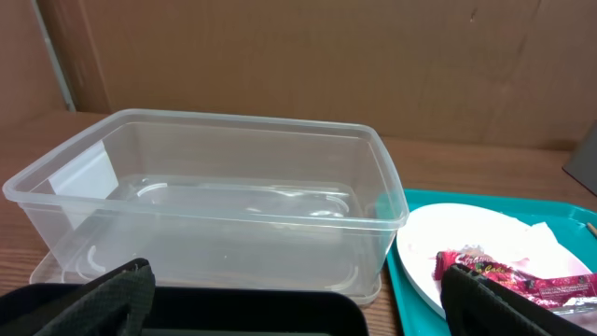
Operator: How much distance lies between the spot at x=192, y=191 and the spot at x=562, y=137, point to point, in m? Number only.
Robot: 0.684
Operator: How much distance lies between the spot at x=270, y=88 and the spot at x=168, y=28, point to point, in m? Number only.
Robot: 0.207
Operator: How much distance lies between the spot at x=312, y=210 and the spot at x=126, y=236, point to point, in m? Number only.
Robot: 0.210
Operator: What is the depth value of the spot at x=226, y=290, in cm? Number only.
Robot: 22.5
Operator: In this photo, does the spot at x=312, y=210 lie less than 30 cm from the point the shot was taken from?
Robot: nope
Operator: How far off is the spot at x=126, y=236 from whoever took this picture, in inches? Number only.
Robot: 9.1
